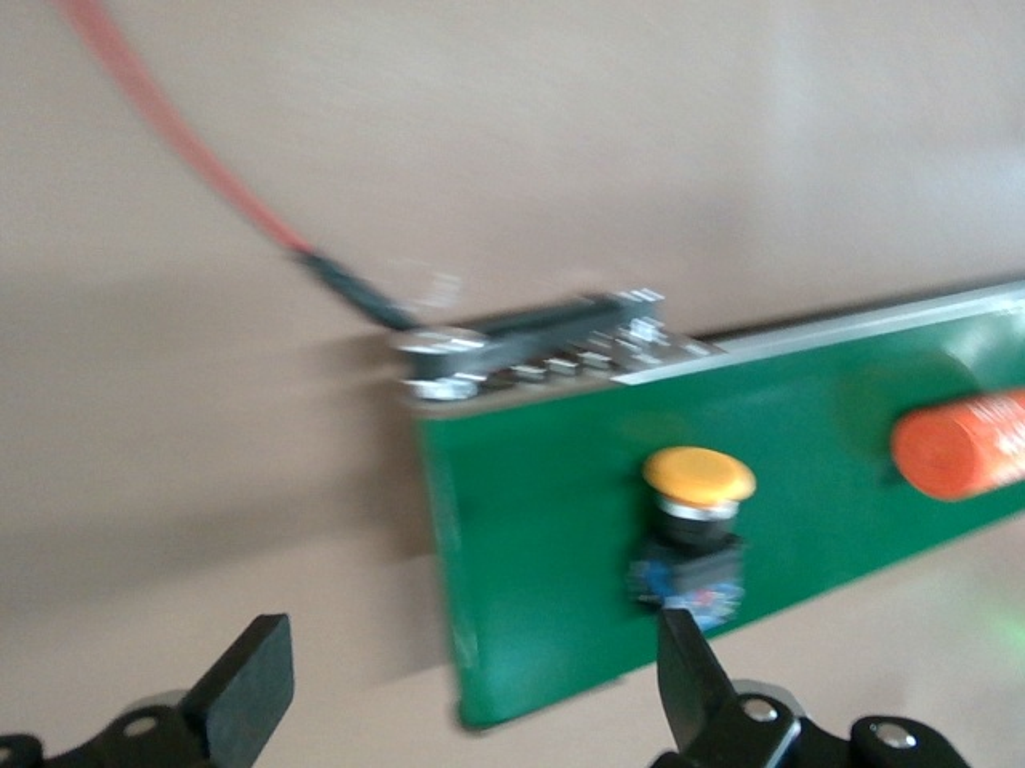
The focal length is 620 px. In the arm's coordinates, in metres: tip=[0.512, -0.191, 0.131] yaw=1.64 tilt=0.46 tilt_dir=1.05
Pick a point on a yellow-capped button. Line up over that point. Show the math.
Yellow-capped button: pixel (697, 519)
Going straight down, the gripper lands at: (376, 434)
Error right in the picture ≈ 0.118 m
Error up in the picture ≈ -0.029 m
Picture right, in the arm's axes = (cos(yaw), sin(yaw)) = (cos(1.64), sin(1.64)) = (-0.069, 0.998)
Picture up, in the arm's axes = (-sin(yaw), cos(yaw)) = (-0.998, -0.069)
Move = error right * picture right + error up * picture up = 0.118 * (-0.069, 0.998) + (-0.029) * (-0.998, -0.069) = (0.021, 0.120) m
Target = tip + move = (0.512, -0.191) + (0.021, 0.120) = (0.533, -0.071) m
Length of the move = sqrt(0.021^2 + 0.120^2) = 0.122 m
Lined up to begin with (within 0.02 m)? 0.122 >= 0.02, so no
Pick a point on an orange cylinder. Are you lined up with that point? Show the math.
Orange cylinder: pixel (961, 448)
Going straight down, the gripper lands at: (376, 434)
Error right in the picture ≈ 0.273 m
Error up in the picture ≈ -0.023 m
Picture right, in the arm's axes = (cos(yaw), sin(yaw)) = (cos(1.64), sin(1.64)) = (-0.069, 0.998)
Picture up, in the arm's axes = (-sin(yaw), cos(yaw)) = (-0.998, -0.069)
Move = error right * picture right + error up * picture up = 0.273 * (-0.069, 0.998) + (-0.023) * (-0.998, -0.069) = (0.004, 0.274) m
Target = tip + move = (0.512, -0.191) + (0.004, 0.274) = (0.516, 0.083) m
Length of the move = sqrt(0.004^2 + 0.274^2) = 0.274 m
Lined up (within 0.02 m)? 0.274 >= 0.02, so no
